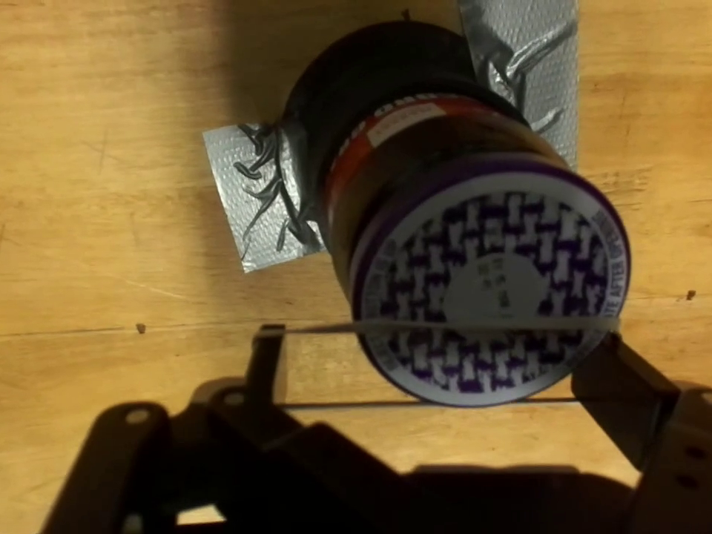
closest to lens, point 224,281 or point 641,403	point 641,403
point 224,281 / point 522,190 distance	18.1 cm
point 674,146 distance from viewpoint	26.0 cm
